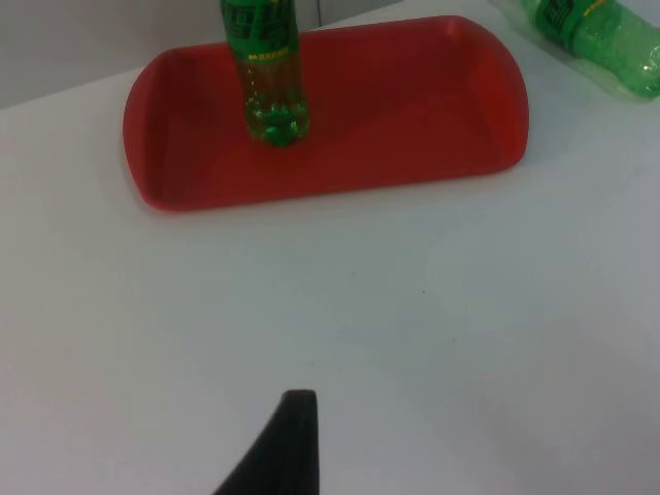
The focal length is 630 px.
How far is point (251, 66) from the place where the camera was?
54.6cm

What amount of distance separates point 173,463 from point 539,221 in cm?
34.5

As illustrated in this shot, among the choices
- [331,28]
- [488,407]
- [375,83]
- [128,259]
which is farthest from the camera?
[331,28]

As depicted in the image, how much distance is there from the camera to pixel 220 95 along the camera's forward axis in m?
0.674

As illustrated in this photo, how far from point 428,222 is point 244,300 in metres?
0.170

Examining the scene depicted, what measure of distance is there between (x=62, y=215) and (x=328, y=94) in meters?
0.288

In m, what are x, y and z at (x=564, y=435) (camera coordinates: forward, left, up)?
(0.414, -0.149, -0.115)

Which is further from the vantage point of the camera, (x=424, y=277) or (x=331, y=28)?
(x=331, y=28)

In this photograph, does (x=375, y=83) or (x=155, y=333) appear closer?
(x=155, y=333)

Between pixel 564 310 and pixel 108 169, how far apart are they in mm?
432

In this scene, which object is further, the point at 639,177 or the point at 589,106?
the point at 589,106

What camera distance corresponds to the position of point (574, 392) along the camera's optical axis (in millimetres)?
432

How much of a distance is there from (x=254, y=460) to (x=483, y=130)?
0.564 meters

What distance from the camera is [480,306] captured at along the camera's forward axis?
1.584 feet

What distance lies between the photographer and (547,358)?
17.75 inches

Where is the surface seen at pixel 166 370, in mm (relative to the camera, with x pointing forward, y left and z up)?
(465, 123, -82)

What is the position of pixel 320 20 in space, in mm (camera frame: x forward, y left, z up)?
(781, 17, 293)

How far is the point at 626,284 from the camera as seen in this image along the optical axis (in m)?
0.487

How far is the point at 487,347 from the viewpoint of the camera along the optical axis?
1.508 feet

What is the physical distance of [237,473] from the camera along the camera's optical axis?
8.6 cm

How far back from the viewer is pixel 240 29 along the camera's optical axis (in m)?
0.517

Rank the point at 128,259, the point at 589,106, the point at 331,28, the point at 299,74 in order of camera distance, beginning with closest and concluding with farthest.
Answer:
1. the point at 128,259
2. the point at 299,74
3. the point at 589,106
4. the point at 331,28

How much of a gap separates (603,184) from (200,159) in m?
0.369
